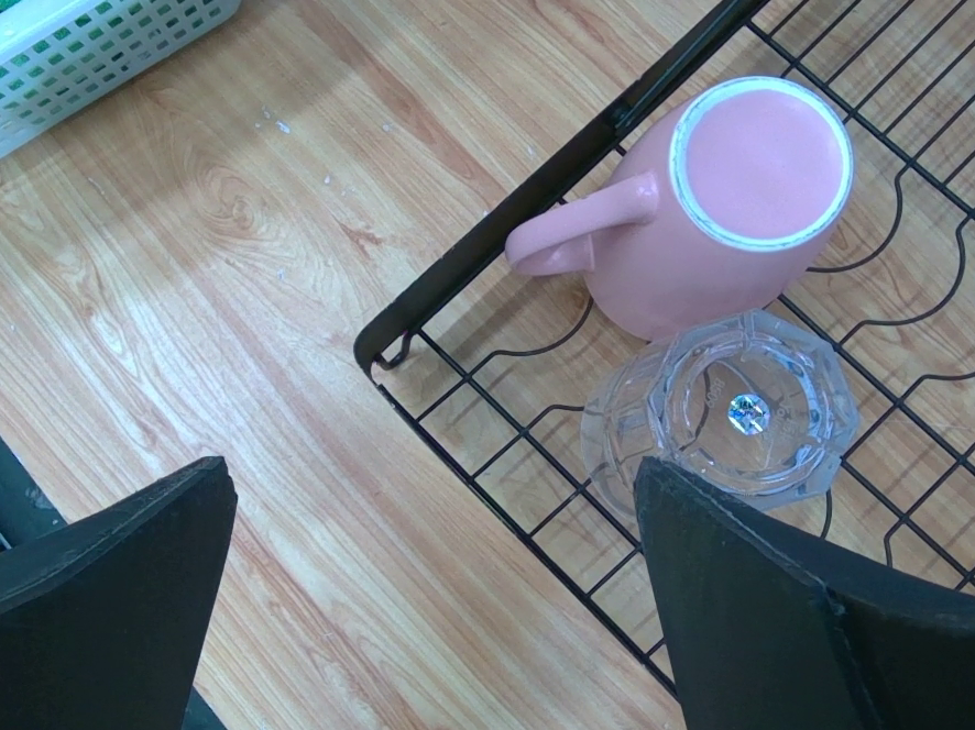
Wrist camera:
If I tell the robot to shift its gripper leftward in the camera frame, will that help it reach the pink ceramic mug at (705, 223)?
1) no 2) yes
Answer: 1
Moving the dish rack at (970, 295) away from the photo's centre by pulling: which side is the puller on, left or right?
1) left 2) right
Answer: 2
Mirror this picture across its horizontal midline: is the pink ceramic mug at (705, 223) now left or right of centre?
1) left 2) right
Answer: 2
